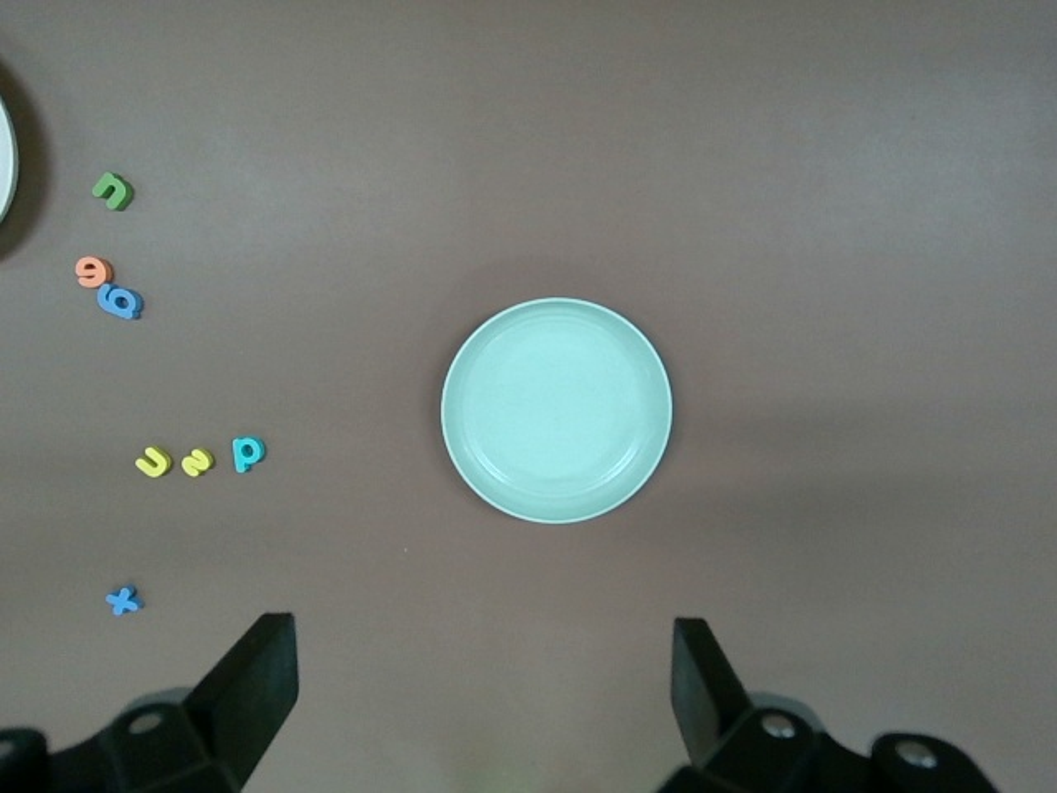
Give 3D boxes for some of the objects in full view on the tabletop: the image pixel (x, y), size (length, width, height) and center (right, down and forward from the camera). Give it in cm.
turquoise plate: [559, 410]; [19.4, 19.4, 1.8]; [2.4, 1.3, 56.5] cm

